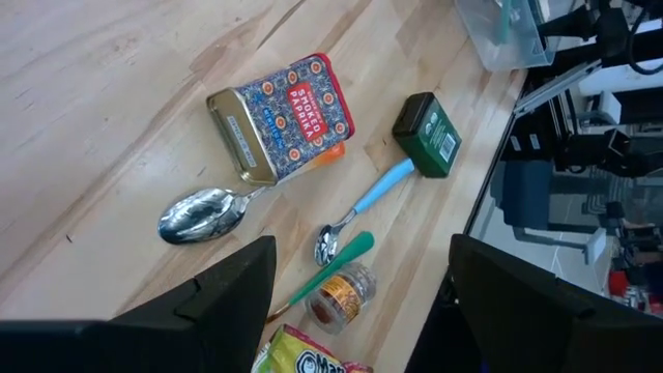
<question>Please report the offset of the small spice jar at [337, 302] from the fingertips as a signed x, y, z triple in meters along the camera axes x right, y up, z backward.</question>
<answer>(-0.008, -0.070, -0.157)</answer>
